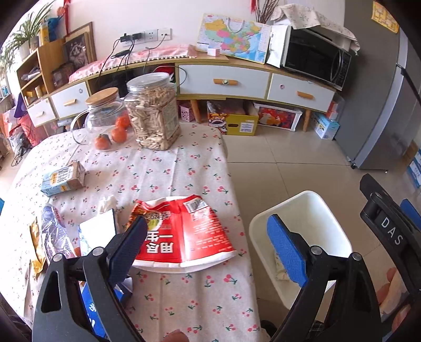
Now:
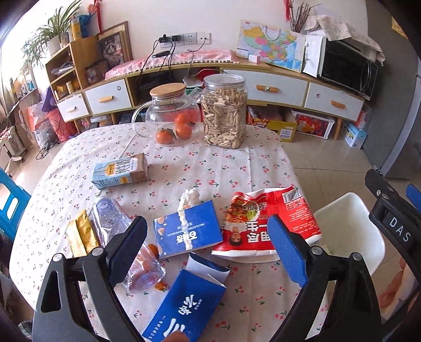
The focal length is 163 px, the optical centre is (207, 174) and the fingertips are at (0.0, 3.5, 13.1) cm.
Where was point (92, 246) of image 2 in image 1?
[39, 248]
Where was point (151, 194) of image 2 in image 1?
[84, 200]
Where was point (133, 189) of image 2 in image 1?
[72, 196]
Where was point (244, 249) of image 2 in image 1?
[142, 259]
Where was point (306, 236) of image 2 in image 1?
[211, 252]
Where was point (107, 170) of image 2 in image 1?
[51, 179]
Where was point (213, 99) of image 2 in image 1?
[136, 102]
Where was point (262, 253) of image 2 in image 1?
[161, 265]
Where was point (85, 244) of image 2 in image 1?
[36, 246]
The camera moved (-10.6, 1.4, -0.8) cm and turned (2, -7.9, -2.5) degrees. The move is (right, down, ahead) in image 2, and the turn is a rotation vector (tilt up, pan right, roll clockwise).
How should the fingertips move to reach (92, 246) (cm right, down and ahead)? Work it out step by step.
Match in image 1: (39, 248)
Lens distortion: too large to triangulate
Estimated depth ~ 18.7 cm
Right of the camera ~ -17.8 cm
Down from the camera ~ 11.2 cm
Offset = (right, down, depth) - fingertips = (-17.8, 11.2, 18.7) - (0.0, 3.5, 13.1) = (-17.8, 7.7, 5.6) cm
Between the fingers? no
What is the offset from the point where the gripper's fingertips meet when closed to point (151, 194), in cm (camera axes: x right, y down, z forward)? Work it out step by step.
Match in image 1: (84, 200)
Lens distortion: too large to triangulate
Estimated depth ~ 29.0 cm
Right of the camera ~ -10.5 cm
Down from the camera ~ 3.7 cm
Offset = (right, down, depth) - fingertips = (-10.5, 3.7, 29.0) - (0.0, 3.5, 13.1) = (-10.5, 0.2, 15.9) cm
Between the fingers? no
